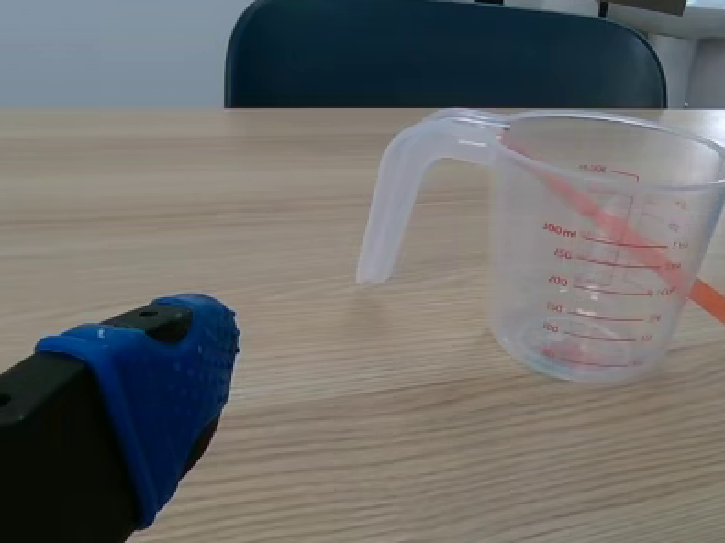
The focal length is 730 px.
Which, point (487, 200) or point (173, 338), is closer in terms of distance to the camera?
point (173, 338)

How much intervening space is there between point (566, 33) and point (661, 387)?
570 mm

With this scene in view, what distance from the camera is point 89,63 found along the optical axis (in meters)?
1.540

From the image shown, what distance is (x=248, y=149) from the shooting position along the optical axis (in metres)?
0.524

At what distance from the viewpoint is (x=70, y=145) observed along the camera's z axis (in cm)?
50.9

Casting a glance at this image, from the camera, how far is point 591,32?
75.4 cm

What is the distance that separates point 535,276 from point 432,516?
0.094 metres

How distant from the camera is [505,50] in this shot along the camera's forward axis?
0.745 meters

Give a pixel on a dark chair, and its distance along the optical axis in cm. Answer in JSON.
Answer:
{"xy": [443, 50], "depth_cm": 73.4}

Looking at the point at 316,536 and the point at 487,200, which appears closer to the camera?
the point at 316,536

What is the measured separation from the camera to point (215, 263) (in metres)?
0.358

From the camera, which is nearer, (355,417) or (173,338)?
(173,338)

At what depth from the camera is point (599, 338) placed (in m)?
0.261

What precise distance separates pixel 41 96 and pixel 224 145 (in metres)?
1.166

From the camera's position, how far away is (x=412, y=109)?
64.9 centimetres

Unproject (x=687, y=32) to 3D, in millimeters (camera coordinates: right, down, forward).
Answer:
(918, -680, 2001)

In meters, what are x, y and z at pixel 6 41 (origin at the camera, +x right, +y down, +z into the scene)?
(-0.656, -0.424, 1.480)

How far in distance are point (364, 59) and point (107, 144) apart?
0.284 metres
